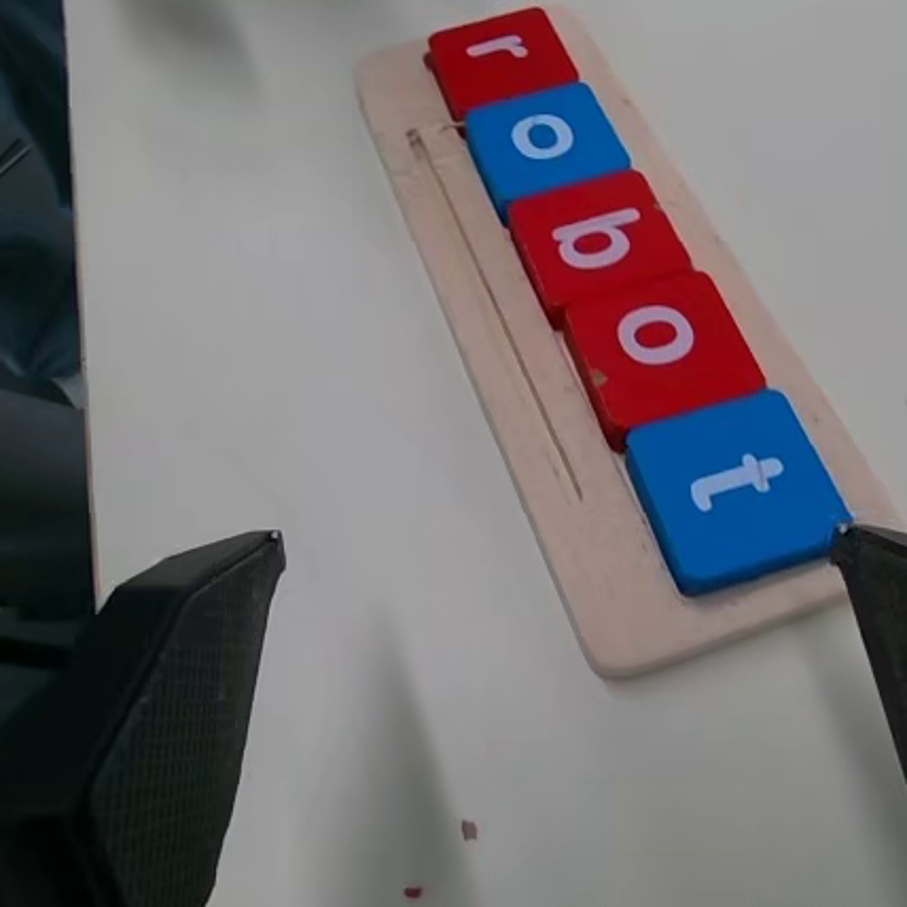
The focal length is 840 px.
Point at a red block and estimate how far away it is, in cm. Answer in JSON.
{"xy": [660, 350], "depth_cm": 16.3}
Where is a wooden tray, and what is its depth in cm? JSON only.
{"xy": [636, 626], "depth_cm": 14.9}
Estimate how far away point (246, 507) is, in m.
0.167
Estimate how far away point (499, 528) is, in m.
0.161
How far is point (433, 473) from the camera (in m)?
0.167
